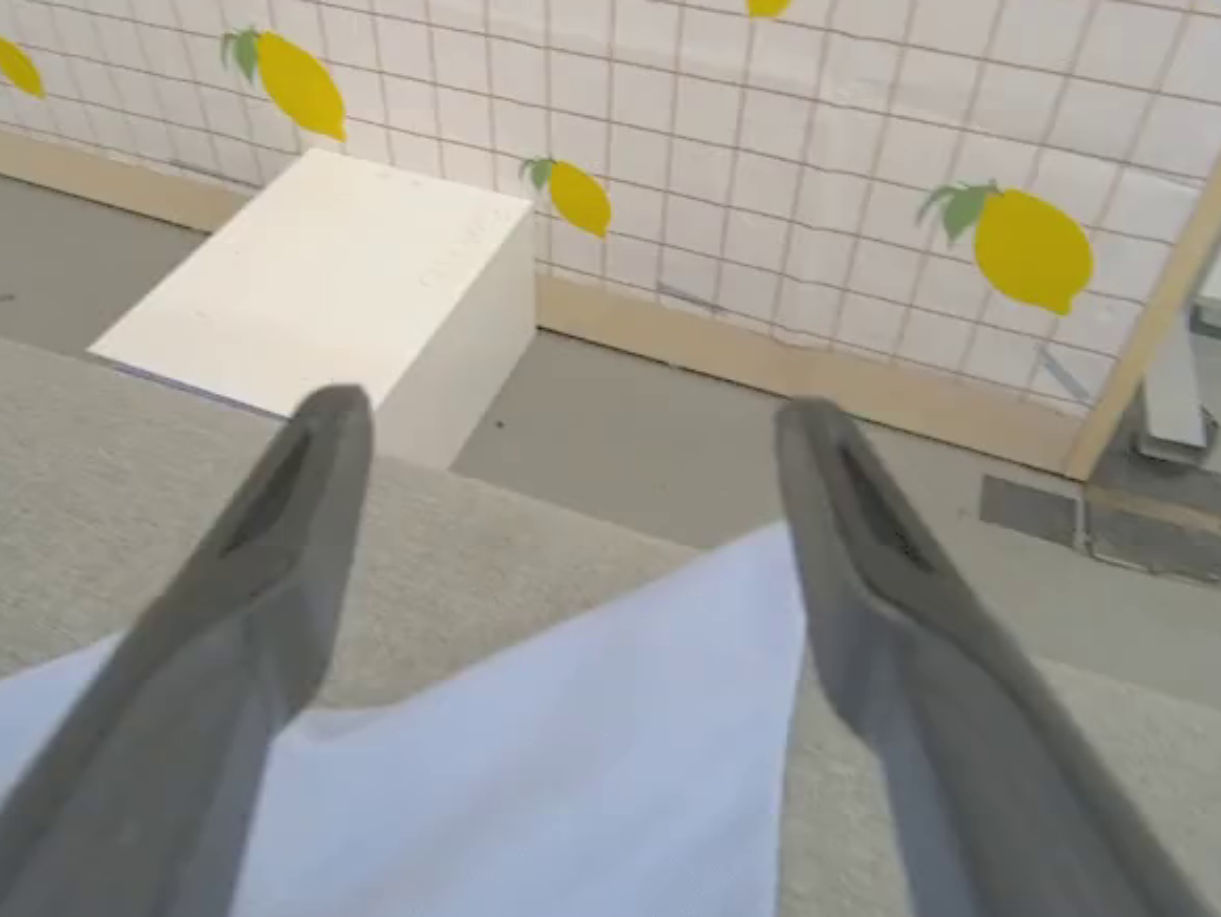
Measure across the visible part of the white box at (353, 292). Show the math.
Actual size ≈ 27.8 cm
Opposite edges: (202, 243), (523, 348)
Apparent size = sqrt((523 - 202)^2 + (348 - 243)^2) = 338 px
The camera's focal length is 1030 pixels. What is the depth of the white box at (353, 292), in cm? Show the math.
Distance from the camera = focal length * actual size / apparent size = 1030 * 27.8 / 338 = 84.7 cm
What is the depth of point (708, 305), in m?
0.857
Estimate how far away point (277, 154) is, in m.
0.951
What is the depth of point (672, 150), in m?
0.776
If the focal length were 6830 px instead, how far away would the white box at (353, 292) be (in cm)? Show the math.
Distance from the camera = focal length * actual size / apparent size = 6830 * 27.8 / 338 = 561.8 cm
